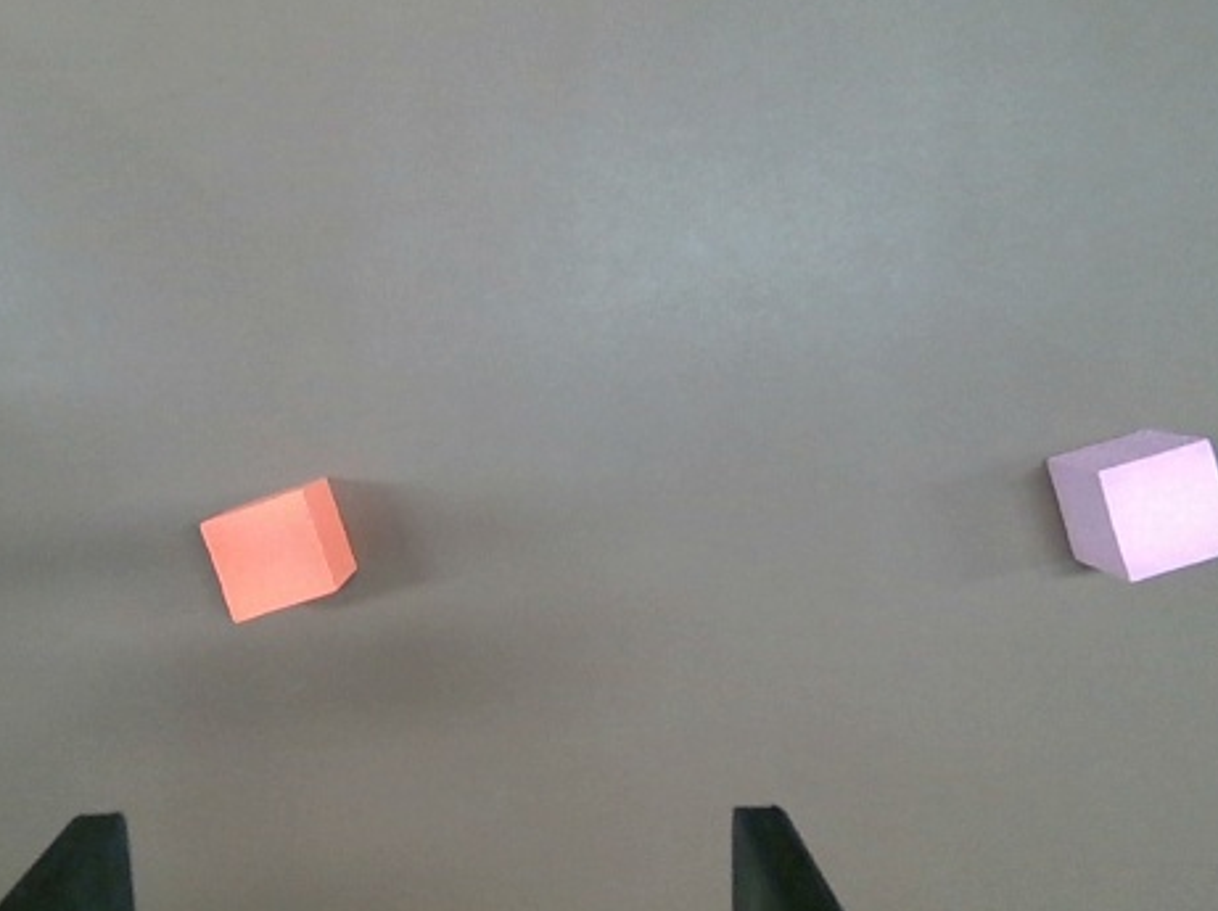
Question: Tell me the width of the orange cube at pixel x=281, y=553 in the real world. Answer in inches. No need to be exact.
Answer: Looks like 3 in.

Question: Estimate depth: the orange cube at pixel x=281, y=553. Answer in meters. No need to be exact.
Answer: Roughly 0.56 m from the viewpoint.

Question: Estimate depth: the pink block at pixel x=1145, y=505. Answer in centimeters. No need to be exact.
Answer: 53 cm.

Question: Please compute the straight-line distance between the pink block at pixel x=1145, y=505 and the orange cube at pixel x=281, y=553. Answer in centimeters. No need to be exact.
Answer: About 46 cm.

